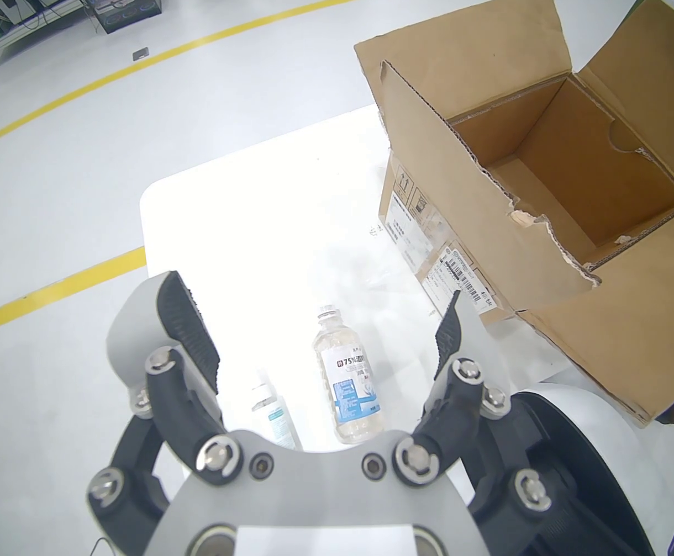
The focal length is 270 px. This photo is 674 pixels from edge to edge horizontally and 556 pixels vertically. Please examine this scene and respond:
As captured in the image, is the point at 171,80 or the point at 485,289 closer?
the point at 485,289

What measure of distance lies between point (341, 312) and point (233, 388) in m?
0.20

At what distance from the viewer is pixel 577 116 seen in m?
0.38

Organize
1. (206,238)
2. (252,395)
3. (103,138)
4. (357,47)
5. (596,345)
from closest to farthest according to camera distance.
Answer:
1. (596,345)
2. (357,47)
3. (252,395)
4. (206,238)
5. (103,138)

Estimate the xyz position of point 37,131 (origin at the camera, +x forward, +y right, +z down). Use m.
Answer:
(1.548, -2.083, -1.029)

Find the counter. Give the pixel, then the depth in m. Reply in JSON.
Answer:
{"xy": [241, 229], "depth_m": 0.478}

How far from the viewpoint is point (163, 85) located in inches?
64.05

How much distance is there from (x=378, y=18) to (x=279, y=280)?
7.598 feet

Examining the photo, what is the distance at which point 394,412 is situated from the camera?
377 millimetres

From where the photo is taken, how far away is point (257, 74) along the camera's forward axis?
161.9 cm

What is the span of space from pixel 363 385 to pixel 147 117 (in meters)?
2.05

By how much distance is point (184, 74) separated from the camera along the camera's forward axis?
65.42 inches

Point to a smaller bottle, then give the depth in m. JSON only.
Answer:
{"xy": [276, 416], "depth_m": 0.349}

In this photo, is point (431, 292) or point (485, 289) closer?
point (485, 289)

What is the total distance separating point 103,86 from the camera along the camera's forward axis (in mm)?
1670

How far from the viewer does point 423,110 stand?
199mm

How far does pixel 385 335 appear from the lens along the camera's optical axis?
0.41m

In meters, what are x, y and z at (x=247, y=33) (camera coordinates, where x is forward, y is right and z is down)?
(1.796, -0.642, -1.772)

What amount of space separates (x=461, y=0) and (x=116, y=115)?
257.4 centimetres

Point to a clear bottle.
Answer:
[349,390]
